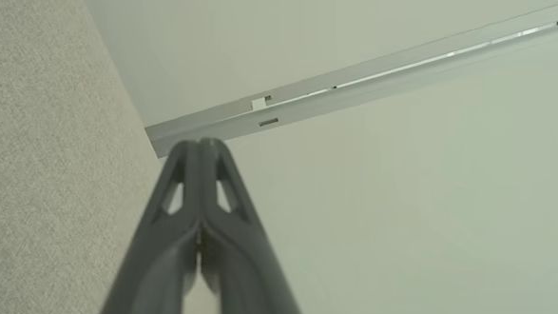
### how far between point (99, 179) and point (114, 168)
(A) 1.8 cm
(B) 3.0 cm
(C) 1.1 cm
B

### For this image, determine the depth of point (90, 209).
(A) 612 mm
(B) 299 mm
B

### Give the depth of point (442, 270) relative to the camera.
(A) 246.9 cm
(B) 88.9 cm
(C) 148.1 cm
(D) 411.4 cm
B

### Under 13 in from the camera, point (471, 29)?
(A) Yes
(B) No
B

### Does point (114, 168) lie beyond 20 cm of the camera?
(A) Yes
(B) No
A

